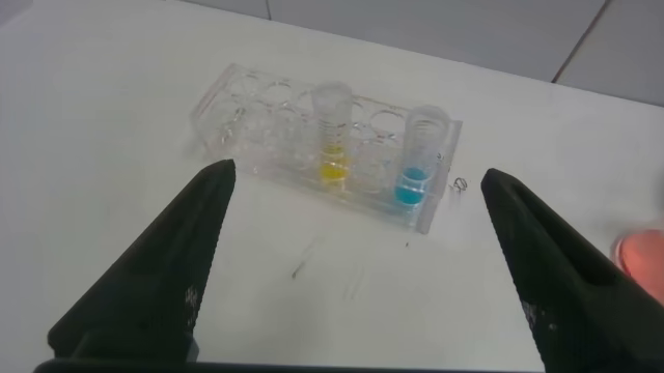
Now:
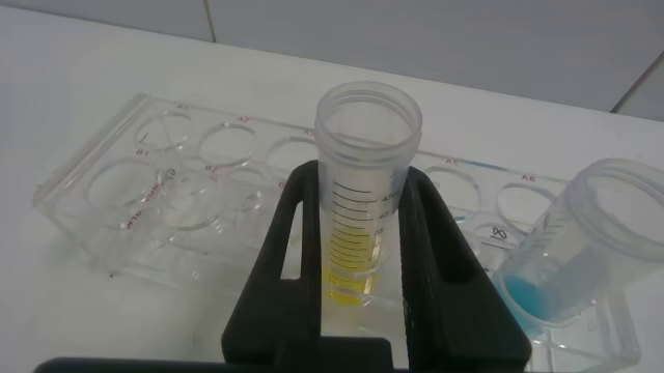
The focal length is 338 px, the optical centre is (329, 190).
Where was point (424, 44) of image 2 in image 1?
[415, 26]
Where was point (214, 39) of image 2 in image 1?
[271, 17]
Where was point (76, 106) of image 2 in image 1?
[185, 64]
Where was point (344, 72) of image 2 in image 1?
[360, 44]
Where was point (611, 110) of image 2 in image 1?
[552, 79]
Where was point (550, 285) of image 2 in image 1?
[412, 161]
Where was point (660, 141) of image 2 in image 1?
[576, 104]
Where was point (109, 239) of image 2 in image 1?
[213, 143]
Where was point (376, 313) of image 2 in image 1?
[351, 188]
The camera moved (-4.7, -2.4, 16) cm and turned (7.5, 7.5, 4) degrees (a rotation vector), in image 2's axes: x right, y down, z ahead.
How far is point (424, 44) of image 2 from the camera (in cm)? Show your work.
Same point in image 1: (415, 26)
Lens distortion: small
Corrected for the turn = (415, 26) rotated by (-7.5, -7.5, -4) degrees = (357, 77)
Disparity in x = 357 - 424 = -67 px
Pixels from centre = 357 - 329 = 28 px
Depth = (focal length * move right - pixels from centre * move ahead) / disparity = (338 * (-4.7) - 28 * 16) / (-67) = (-1588.6 - 448) / (-67) = -2036.6 / (-67) = 30.4 cm
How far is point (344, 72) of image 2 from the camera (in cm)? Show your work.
Same point in image 1: (360, 44)
Lens distortion: small
Corrected for the turn = (360, 44) rotated by (-7.5, -7.5, -4) degrees = (307, 94)
Disparity in x = 307 - 344 = -37 px
Pixels from centre = 307 - 329 = -22 px
Depth = (focal length * move right - pixels from centre * move ahead) / disparity = (338 * (-4.7) - (-22) * 16) / (-37) = (-1588.6 - (-352)) / (-37) = -1236.6 / (-37) = 33.4 cm
